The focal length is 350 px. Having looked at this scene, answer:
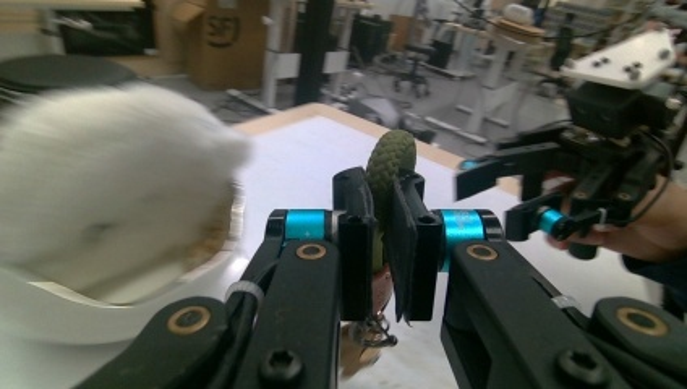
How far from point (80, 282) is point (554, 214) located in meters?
0.272

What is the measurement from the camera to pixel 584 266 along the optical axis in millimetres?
393

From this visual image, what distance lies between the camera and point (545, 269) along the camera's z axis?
1.220 feet

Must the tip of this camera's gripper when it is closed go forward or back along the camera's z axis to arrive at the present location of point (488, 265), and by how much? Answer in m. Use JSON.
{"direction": "back", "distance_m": 0.046}

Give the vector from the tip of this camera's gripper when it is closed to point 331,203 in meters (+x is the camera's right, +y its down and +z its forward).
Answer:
(-0.024, 0.002, 0.286)

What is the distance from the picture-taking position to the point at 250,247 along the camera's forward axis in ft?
1.032

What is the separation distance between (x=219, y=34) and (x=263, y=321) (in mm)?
2659

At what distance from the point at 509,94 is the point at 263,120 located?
119.27 inches

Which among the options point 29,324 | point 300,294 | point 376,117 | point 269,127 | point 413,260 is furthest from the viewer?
point 376,117

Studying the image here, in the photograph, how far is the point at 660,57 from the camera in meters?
0.218

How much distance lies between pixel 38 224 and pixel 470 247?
0.563ft

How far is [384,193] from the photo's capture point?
10.9 cm

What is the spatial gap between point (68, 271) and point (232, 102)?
2.407 meters

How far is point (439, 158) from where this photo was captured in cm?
58.5

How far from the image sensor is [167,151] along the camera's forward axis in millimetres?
166

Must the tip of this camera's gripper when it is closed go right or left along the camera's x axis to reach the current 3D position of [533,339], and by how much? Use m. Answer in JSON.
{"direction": "right", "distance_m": 0.018}

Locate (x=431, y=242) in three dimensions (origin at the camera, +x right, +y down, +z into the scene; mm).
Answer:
(20, 11, 82)

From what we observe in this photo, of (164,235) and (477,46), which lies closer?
(164,235)

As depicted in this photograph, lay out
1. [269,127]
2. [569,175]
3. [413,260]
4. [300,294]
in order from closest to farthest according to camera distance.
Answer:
1. [300,294]
2. [413,260]
3. [569,175]
4. [269,127]

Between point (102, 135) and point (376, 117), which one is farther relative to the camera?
point (376, 117)

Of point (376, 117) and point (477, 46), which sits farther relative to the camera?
point (477, 46)

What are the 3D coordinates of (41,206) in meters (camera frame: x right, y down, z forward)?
(-0.124, 0.005, 0.143)

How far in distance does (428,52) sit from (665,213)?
13.263ft

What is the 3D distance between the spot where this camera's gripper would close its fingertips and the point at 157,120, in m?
0.106

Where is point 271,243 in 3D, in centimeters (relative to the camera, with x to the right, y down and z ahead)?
(-1.8, 1.2, 8.6)

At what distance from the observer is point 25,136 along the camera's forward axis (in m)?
0.127

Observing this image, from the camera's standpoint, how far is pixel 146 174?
0.172 metres
